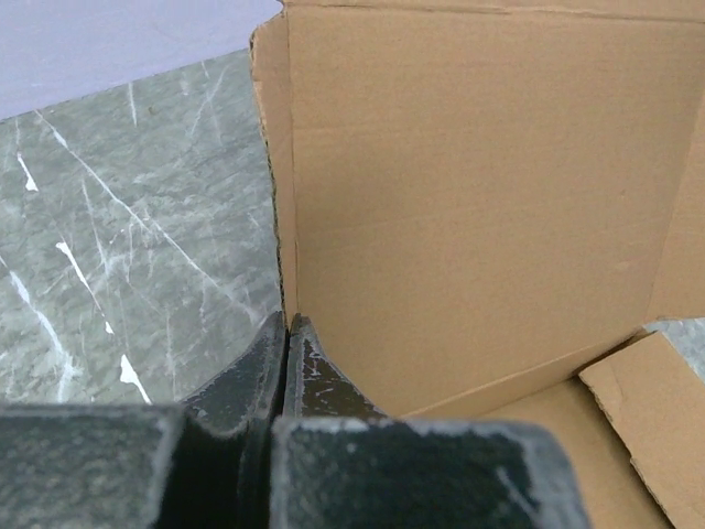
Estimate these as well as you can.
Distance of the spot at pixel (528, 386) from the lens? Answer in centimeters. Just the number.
31.5
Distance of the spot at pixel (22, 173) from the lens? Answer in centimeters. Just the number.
37.9
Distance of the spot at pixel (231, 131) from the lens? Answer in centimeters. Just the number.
45.1
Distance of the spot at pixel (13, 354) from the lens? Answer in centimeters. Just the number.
29.8
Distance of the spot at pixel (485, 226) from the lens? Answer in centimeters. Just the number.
22.5
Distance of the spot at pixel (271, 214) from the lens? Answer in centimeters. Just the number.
40.1
